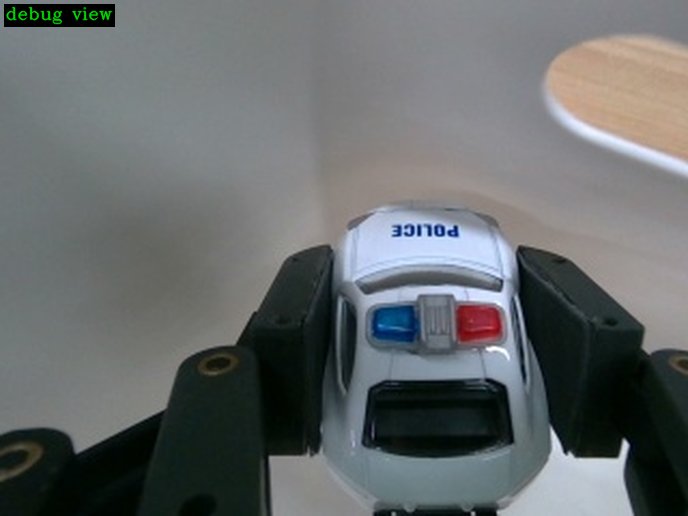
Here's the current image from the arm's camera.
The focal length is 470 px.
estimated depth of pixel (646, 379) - 63 millimeters
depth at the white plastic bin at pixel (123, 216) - 190 millimeters
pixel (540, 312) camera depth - 80 millimeters
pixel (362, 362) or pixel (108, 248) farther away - pixel (108, 248)
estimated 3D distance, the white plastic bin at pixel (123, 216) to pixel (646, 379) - 183 millimeters
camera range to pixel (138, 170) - 193 millimeters
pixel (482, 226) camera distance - 85 millimeters
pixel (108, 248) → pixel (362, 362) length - 156 millimeters
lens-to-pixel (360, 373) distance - 64 millimeters
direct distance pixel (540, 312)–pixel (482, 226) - 19 millimeters
